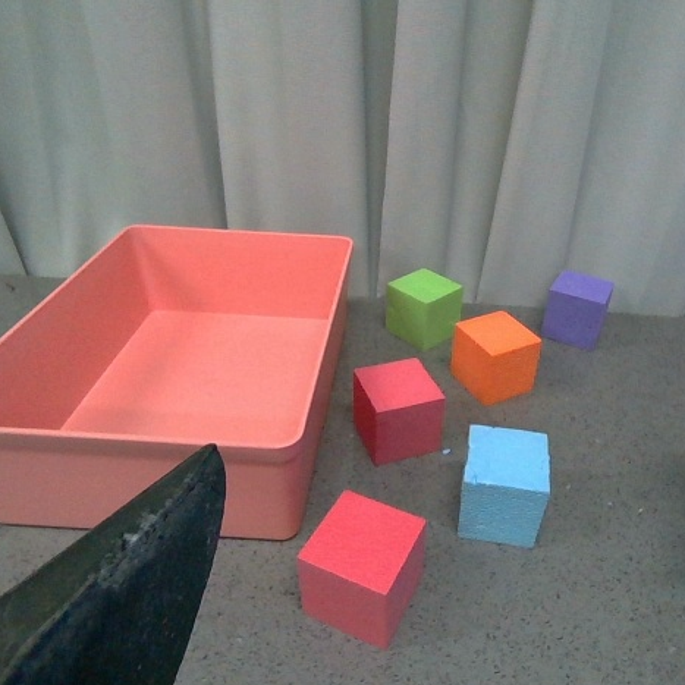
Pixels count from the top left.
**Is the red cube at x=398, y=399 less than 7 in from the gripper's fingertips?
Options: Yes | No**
No

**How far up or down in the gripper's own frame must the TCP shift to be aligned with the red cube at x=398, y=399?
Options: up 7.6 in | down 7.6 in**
down 7.6 in

